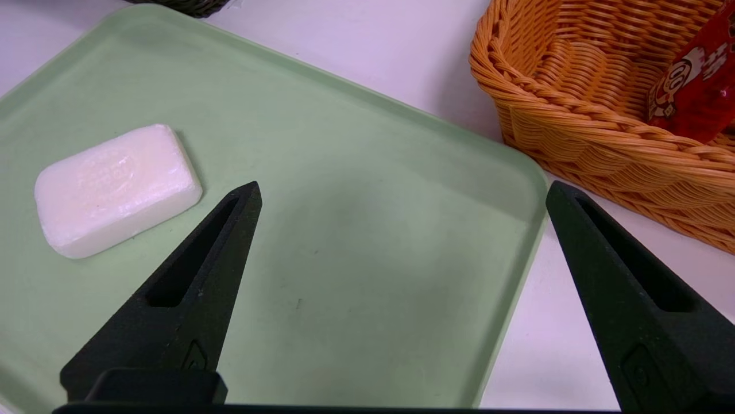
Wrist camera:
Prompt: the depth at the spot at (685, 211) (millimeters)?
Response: 218 millimeters

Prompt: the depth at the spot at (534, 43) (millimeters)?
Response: 270 millimeters

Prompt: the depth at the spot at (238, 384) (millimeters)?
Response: 197 millimeters

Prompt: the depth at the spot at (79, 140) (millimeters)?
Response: 269 millimeters

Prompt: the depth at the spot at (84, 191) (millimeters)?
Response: 218 millimeters

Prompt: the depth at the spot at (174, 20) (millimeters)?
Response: 321 millimeters

